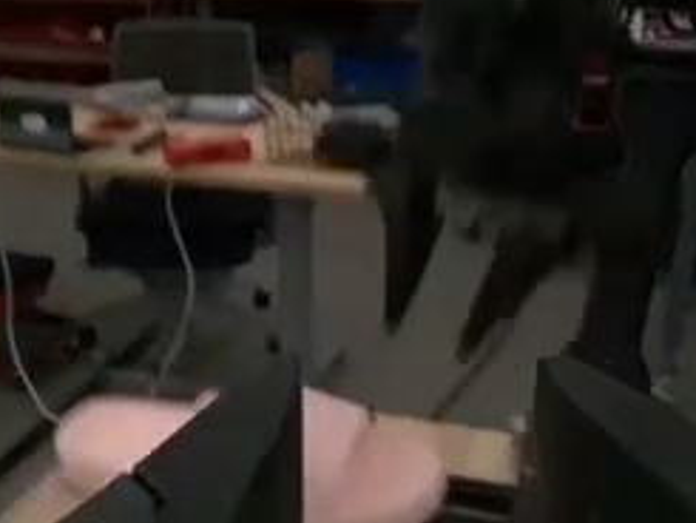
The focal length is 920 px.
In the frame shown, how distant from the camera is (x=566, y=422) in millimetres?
94

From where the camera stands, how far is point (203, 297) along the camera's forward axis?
328.6 cm

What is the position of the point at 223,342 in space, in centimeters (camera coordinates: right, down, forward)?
(-42.0, 27.1, 310.2)

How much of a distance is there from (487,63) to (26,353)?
2742 millimetres

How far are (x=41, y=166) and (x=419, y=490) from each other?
202.9 cm

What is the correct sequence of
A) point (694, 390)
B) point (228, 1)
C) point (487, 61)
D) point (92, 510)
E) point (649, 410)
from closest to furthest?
point (92, 510)
point (649, 410)
point (487, 61)
point (694, 390)
point (228, 1)

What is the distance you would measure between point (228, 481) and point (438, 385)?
2.762 metres

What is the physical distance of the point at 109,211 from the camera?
2835 millimetres

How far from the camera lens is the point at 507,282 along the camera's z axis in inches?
17.76

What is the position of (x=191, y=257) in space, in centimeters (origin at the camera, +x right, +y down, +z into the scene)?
(-48.3, -1.4, 284.8)

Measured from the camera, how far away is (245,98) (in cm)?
299.9

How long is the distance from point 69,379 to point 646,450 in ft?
9.713

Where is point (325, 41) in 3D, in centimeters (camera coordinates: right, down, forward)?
(-13.5, -131.0, 545.2)

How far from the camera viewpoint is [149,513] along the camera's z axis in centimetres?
6.8

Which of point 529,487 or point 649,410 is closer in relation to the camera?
point 649,410

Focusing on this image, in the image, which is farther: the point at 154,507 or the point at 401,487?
the point at 401,487

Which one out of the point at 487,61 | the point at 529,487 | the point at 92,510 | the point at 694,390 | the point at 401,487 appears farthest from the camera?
the point at 694,390

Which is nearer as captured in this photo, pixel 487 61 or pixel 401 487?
pixel 487 61

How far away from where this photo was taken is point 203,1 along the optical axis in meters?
5.386

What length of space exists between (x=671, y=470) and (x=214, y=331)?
3141 mm

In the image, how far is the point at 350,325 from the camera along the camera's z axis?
3.161m

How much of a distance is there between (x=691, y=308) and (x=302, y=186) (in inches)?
75.90

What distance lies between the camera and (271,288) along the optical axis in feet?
10.743
